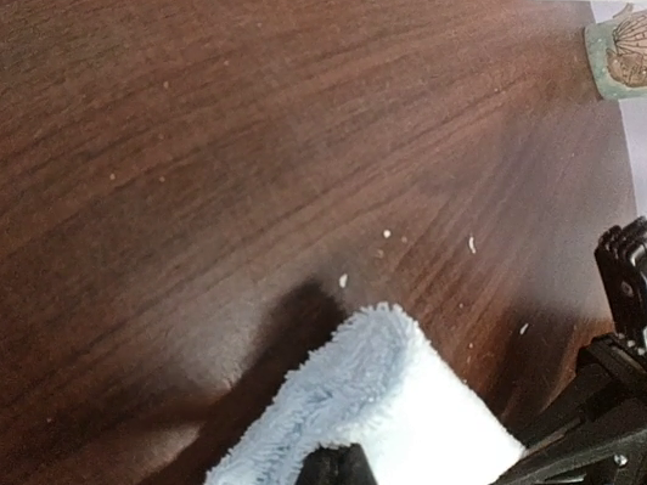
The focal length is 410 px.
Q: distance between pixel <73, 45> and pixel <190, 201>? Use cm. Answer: 4.3 cm
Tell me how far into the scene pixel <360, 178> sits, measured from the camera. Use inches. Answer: 4.5 in
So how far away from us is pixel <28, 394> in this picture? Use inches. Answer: 2.4 in
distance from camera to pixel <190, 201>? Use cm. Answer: 8.5 cm
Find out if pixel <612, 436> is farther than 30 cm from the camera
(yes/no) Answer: No
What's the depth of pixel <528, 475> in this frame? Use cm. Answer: 13.4 cm
